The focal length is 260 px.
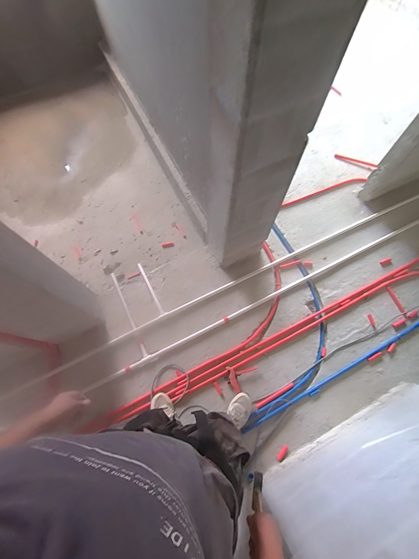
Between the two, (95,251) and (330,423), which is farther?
(95,251)

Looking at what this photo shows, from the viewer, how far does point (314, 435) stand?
4.423ft

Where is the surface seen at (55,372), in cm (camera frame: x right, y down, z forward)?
(-88.7, 53.6, 151.6)

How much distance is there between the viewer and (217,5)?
58.8 cm

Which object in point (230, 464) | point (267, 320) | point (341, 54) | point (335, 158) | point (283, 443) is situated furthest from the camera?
point (335, 158)

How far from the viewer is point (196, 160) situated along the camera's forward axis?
1760 millimetres

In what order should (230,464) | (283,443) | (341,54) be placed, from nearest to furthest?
(230,464)
(341,54)
(283,443)

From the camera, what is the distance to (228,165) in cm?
91.8

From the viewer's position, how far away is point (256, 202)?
1148 millimetres

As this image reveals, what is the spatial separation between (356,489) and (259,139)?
1170mm

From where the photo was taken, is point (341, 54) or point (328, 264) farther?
point (328, 264)

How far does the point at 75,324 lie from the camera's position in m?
1.495

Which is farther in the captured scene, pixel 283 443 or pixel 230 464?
pixel 283 443

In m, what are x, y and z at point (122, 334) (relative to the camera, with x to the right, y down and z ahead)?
(-0.514, 0.322, 1.541)

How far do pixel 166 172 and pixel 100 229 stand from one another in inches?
28.76

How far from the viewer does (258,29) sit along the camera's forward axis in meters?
0.538

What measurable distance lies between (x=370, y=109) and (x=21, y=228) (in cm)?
310.6

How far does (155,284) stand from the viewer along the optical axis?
5.460 feet

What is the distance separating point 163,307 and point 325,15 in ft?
4.542

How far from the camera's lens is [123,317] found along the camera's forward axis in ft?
5.239

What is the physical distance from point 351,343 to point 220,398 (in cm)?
83.4

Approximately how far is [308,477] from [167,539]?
3.543 feet

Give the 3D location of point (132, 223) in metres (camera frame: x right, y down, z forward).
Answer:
(-0.644, -0.471, 2.199)
